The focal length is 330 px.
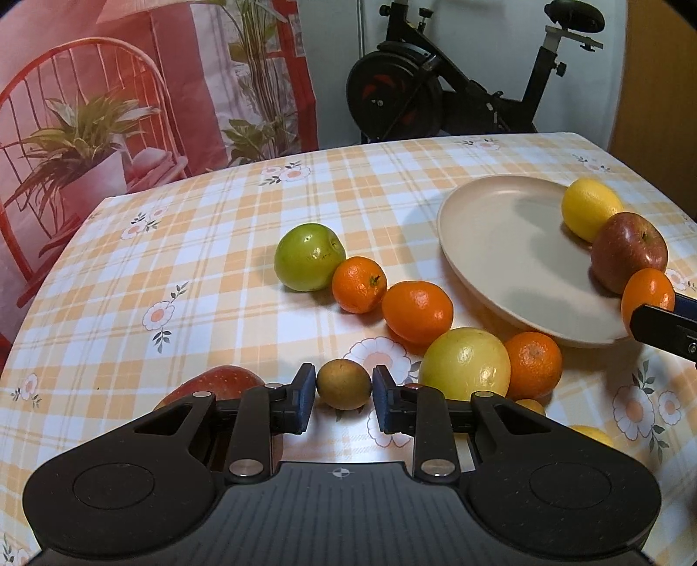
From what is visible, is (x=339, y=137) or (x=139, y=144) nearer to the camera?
(x=139, y=144)

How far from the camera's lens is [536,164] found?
1.113 feet

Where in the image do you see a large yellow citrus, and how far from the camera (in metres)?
[465,363], 0.133 metres

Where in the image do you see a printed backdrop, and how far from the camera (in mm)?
(130, 87), 412 mm

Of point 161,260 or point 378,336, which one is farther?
point 161,260

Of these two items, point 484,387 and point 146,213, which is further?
point 146,213

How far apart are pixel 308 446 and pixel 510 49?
147.5 cm

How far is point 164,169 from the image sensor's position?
563 mm

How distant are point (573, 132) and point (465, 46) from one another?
0.580m

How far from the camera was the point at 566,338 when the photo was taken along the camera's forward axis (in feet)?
0.482

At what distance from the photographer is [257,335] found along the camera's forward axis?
0.209m

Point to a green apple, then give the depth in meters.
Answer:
(309, 257), 0.203 meters

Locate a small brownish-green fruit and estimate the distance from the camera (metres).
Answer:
(343, 383), 0.154 metres

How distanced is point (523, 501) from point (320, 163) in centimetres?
39.6

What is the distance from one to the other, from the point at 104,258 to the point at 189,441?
1.132 ft

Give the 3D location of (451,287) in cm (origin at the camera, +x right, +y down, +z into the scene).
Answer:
(7.7, -0.5, 21.8)

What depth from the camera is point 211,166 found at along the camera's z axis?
0.677 meters

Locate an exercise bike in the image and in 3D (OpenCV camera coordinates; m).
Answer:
(436, 87), at (0.359, -0.783, 1.011)

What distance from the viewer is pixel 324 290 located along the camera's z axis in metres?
0.230

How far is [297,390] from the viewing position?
11.1 cm

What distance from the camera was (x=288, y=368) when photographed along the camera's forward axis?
0.189 meters

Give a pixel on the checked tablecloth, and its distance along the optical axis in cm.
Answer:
(196, 243), 29.1 cm

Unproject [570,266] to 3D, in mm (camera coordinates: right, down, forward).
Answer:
(181, -23, 211)
